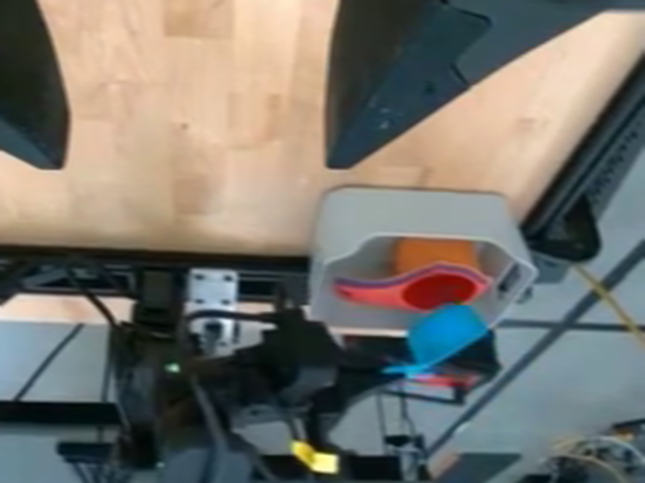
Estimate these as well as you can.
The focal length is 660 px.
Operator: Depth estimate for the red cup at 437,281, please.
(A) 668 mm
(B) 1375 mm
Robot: (A) 668 mm
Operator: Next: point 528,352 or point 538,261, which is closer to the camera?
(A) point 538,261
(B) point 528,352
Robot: (A) point 538,261
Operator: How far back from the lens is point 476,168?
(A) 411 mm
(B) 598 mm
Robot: (B) 598 mm
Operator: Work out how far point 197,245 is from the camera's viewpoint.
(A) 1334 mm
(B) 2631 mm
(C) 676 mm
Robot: (C) 676 mm
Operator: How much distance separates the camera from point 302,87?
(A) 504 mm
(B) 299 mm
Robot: (A) 504 mm
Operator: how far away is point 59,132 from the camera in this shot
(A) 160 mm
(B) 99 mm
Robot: (B) 99 mm
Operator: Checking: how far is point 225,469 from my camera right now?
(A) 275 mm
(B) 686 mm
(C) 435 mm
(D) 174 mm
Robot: (C) 435 mm
